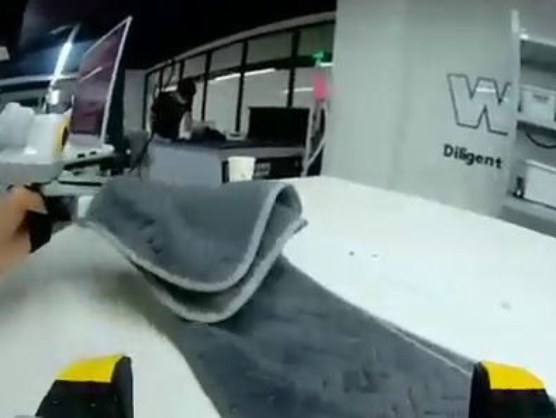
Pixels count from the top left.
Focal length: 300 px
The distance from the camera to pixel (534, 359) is 18 cm.
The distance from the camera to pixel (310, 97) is 355 cm.
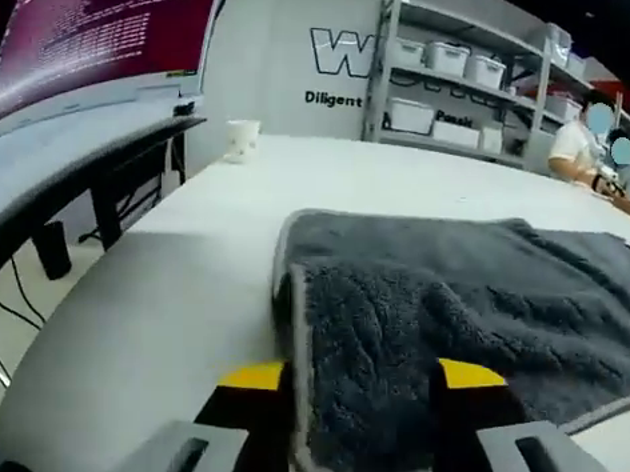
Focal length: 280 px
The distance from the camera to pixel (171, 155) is 227 cm.
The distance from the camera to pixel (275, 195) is 40 cm.
